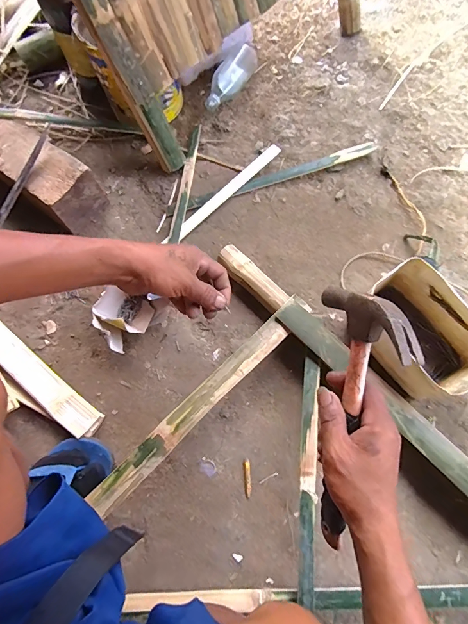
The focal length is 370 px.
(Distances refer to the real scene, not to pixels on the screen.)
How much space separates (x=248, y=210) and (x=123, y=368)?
39.2 centimetres

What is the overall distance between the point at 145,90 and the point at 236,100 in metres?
0.300

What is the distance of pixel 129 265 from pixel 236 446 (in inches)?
14.66

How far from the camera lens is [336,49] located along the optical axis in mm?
884

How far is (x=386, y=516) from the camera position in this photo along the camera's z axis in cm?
29.9

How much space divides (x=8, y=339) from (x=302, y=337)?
52.4 centimetres

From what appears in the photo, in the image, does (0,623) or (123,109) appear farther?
(123,109)

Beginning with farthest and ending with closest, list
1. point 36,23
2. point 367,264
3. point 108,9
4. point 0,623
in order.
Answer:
point 36,23
point 367,264
point 108,9
point 0,623

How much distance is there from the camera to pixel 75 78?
2.965ft

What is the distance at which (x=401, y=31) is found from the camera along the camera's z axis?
88.4 centimetres

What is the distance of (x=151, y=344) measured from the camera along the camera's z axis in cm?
66.3

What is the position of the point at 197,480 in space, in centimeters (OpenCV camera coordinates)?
(-5.9, 27.0, 58.8)

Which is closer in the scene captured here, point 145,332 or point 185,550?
point 185,550

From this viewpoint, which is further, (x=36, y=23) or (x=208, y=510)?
(x=36, y=23)

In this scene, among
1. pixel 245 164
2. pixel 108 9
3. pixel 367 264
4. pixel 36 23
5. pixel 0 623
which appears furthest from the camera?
pixel 36 23

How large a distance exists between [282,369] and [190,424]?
7.18 inches

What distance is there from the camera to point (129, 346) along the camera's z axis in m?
0.664

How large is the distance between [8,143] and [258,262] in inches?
22.30

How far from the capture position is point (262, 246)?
2.331ft

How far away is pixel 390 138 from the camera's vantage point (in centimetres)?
76.6

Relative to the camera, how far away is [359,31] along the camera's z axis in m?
0.891

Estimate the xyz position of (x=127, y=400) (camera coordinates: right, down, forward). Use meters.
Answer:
(-0.184, 0.154, 0.637)

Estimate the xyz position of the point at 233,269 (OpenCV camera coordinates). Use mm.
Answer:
(-1, -77, 656)
